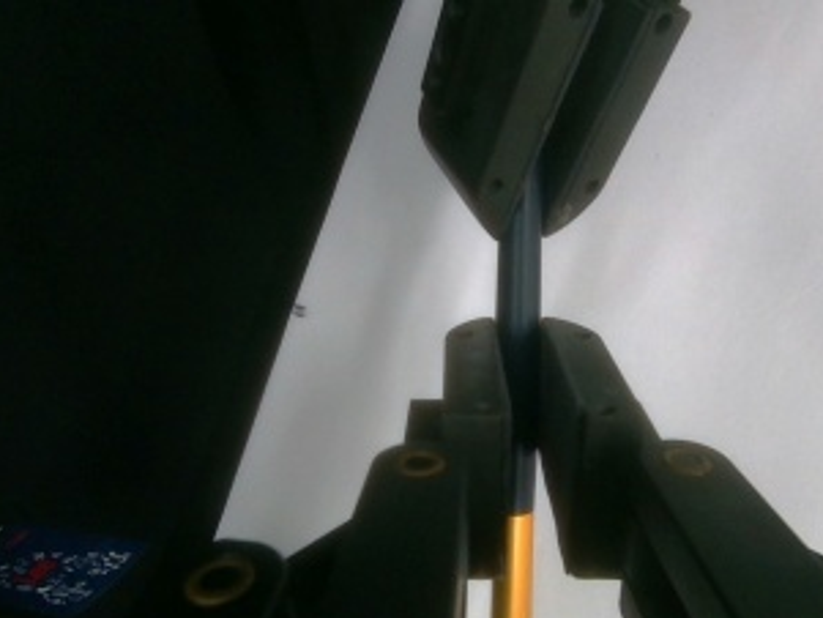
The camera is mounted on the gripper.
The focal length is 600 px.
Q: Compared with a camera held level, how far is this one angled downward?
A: 86 deg
